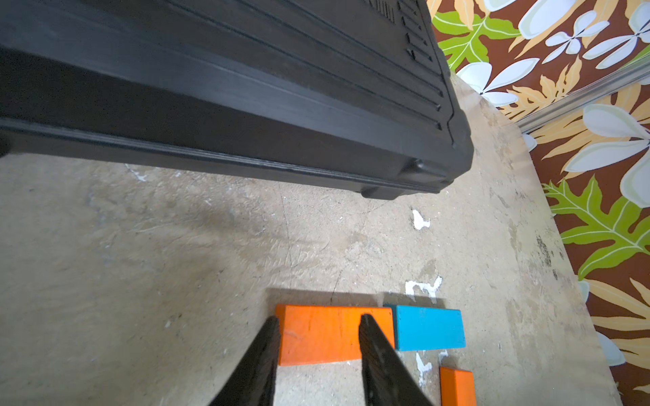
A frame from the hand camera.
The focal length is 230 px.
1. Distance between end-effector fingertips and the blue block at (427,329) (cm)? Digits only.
13.5
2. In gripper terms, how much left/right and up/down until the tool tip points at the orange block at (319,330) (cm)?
0.2 left, then 4.1 down
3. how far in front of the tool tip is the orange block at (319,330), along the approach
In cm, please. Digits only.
2.7
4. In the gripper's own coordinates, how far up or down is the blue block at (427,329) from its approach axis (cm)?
8.5 down
